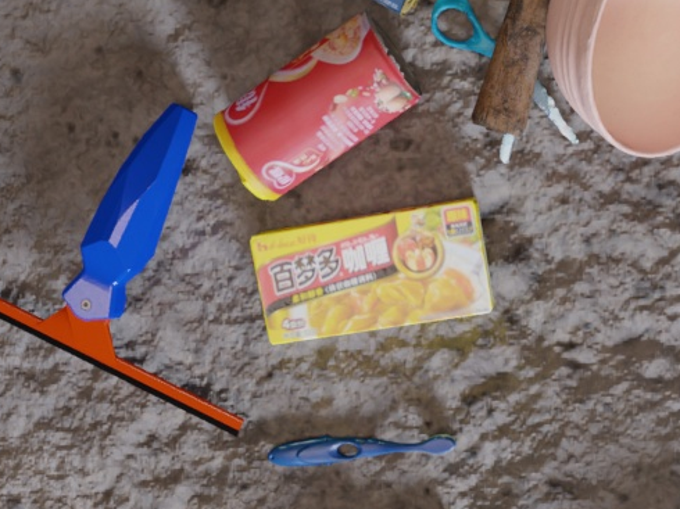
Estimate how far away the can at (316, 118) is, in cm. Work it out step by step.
Edges: (231, 164), (392, 55)
Physical size: about 12.4 cm
Size in the image = sqrt((392 - 231)^2 + (164 - 55)^2) = 194 px
Focal length: about 1270 px
Depth = focal length * physical size / size in the image = 1270 * 12.4 / 194 = 81.2 cm
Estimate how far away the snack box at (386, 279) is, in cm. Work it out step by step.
Edges: (258, 290), (486, 253)
Physical size: about 15.2 cm
Size in the image = sqrt((486 - 258)^2 + (290 - 253)^2) = 231 px
Depth = focal length * physical size / size in the image = 1270 * 15.2 / 231 = 83.6 cm
